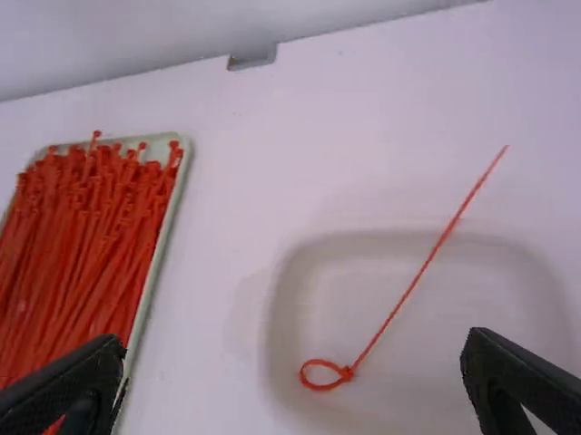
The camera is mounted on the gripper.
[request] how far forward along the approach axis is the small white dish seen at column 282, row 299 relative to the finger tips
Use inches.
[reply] 5.5 in.
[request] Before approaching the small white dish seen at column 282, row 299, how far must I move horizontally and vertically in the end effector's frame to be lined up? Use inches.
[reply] 0.3 in to the left; 3.6 in down.
